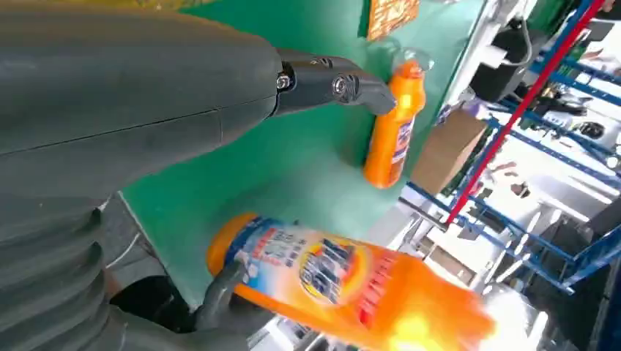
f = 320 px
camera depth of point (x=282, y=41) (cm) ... 31.4
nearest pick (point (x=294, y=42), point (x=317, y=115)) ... point (x=294, y=42)
